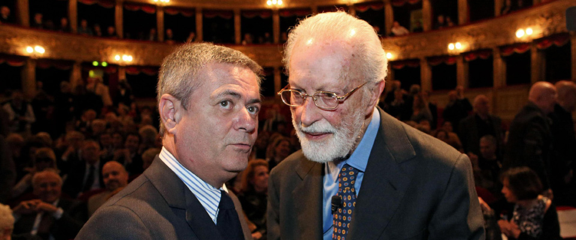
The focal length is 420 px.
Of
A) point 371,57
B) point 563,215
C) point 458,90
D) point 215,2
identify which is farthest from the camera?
point 215,2

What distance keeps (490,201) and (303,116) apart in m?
3.12

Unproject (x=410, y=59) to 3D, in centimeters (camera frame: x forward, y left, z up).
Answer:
(1778, -520, 259)

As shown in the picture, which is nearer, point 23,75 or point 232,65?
point 232,65

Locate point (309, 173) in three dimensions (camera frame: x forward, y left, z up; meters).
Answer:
(1.85, -0.09, -0.24)

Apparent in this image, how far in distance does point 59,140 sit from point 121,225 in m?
7.54

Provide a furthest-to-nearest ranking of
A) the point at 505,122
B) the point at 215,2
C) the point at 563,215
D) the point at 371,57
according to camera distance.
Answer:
the point at 215,2, the point at 505,122, the point at 563,215, the point at 371,57

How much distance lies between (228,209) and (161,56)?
1827 cm

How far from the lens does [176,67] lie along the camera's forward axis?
140 cm

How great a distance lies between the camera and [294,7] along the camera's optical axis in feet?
66.0

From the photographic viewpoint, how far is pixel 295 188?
1.86 metres

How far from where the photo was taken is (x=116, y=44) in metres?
17.7

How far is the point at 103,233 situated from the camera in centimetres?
111

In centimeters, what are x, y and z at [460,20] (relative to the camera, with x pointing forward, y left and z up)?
(1650, -682, 395)

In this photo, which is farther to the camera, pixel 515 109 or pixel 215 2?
pixel 215 2

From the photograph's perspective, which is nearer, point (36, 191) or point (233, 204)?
point (233, 204)

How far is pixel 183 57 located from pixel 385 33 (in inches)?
756

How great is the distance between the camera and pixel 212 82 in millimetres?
1361

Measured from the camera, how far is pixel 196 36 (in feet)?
66.5

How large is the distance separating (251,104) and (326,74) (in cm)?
29

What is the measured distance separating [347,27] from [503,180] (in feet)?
9.22

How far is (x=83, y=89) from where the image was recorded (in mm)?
10648

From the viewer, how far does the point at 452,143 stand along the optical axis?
4.84 m
